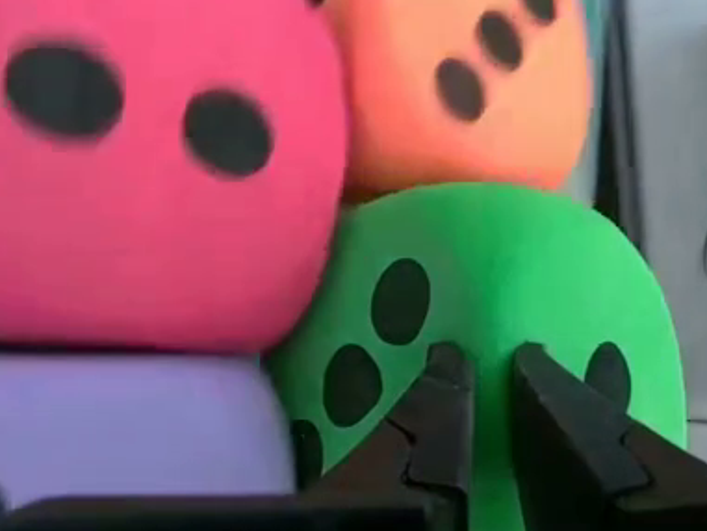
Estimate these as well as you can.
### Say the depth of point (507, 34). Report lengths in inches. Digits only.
6.0

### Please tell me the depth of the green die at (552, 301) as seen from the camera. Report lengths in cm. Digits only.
10.6

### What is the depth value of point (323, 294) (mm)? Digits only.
133

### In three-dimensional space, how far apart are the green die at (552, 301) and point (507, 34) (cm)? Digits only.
8.0

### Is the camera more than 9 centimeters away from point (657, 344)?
yes

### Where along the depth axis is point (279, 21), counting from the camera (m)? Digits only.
0.118

